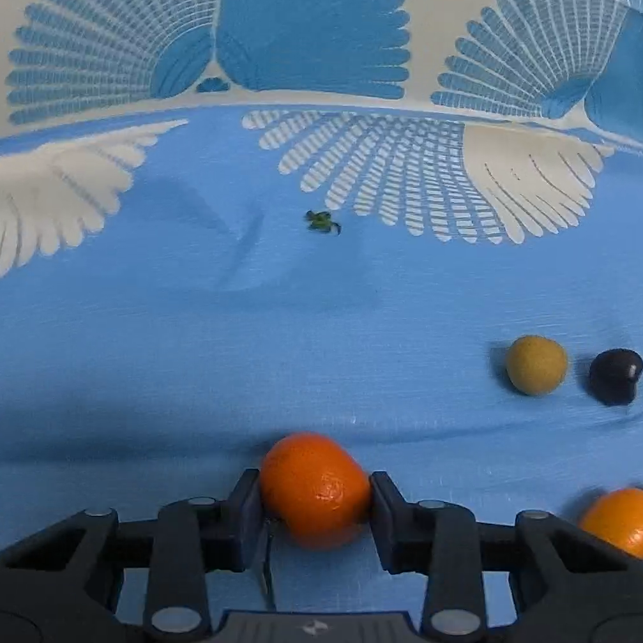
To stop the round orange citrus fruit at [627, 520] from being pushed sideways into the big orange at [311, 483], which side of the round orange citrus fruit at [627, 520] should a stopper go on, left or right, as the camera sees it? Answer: Left
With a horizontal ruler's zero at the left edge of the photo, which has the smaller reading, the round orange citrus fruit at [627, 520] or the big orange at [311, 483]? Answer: The big orange
